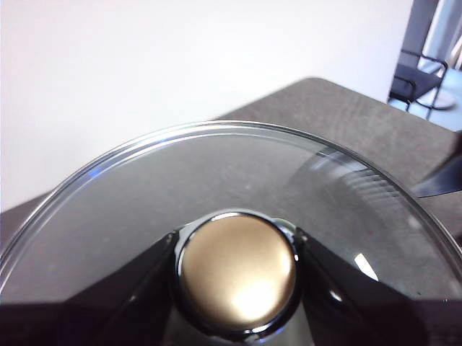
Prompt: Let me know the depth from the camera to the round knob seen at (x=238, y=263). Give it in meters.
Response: 0.101 meters

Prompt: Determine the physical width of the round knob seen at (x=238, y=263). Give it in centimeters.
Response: 3.6 centimeters

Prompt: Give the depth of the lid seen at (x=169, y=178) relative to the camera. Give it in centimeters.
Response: 19.3 centimeters

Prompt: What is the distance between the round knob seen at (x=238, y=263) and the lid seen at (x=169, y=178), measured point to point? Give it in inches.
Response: 4.1 inches

